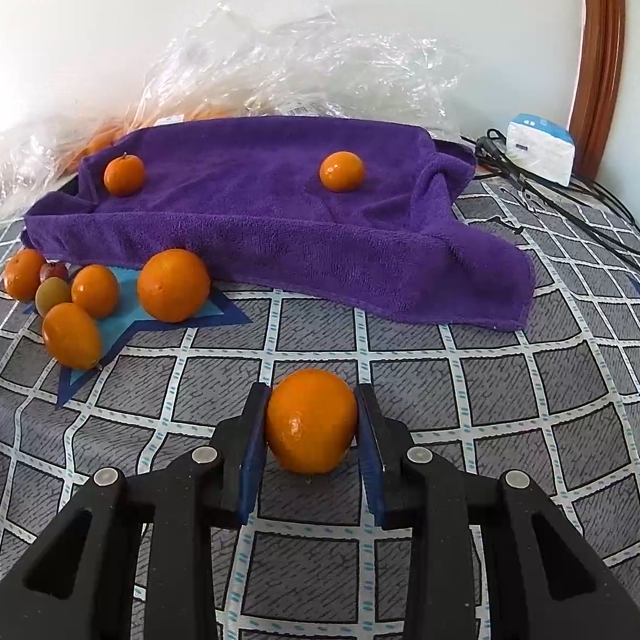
Q1. Which is farther out, the orange mandarin or the white charger box?
A1. The white charger box

Q2. Check whether the orange mandarin measures more than 1.5 centimetres from side to side.
A2. Yes

